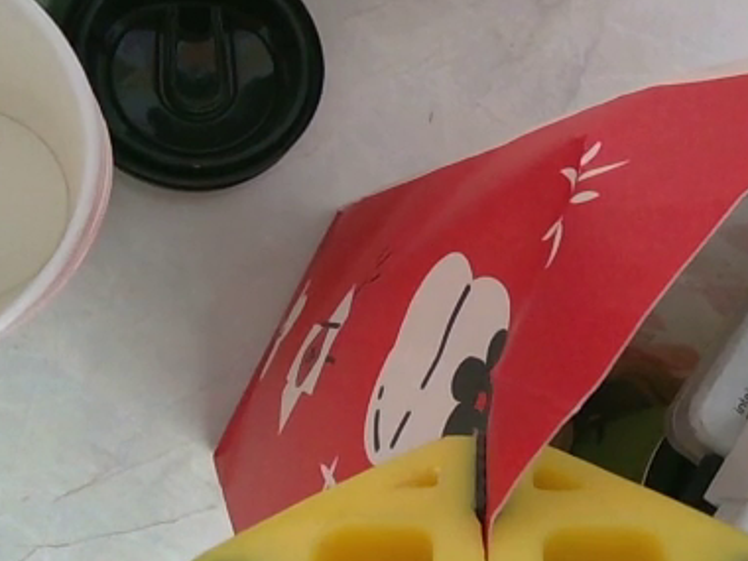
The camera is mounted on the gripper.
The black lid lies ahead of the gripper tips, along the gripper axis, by 22 cm.
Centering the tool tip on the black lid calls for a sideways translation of 11 cm to the left.
